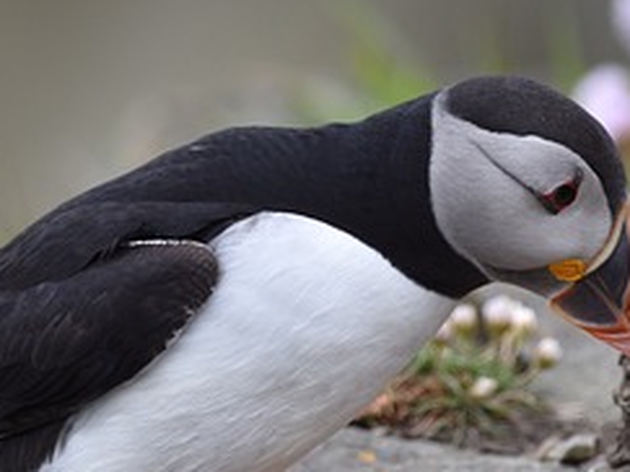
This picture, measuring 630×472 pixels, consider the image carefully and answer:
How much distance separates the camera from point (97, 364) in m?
8.68

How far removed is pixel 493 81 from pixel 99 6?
20.4 metres

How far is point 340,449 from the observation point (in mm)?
11241

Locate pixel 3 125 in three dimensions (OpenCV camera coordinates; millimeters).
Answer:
(-1902, -674, 27868)

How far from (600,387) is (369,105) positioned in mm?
4056

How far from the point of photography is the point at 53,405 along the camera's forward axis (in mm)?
8810

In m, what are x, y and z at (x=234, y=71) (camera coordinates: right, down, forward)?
(-0.48, -0.97, 26.97)

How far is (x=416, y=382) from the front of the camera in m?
11.7

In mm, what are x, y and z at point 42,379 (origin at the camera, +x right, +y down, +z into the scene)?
(-521, 275, 8724)

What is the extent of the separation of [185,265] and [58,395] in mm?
374

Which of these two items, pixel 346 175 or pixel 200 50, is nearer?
pixel 346 175

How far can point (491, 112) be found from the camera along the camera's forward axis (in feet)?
28.5

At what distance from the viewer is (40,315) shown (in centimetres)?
883

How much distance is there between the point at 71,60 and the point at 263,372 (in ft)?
65.8

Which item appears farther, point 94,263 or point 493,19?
point 493,19

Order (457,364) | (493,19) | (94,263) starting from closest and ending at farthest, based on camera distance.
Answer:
(94,263)
(457,364)
(493,19)

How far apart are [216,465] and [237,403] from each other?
0.50ft

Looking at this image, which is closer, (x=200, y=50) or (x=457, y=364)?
(x=457, y=364)

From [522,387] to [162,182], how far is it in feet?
8.49

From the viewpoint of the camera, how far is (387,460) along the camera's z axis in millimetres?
11001

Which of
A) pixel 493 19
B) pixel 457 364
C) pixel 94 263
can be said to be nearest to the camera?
pixel 94 263

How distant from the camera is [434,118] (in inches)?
349

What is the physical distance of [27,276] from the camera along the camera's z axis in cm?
905
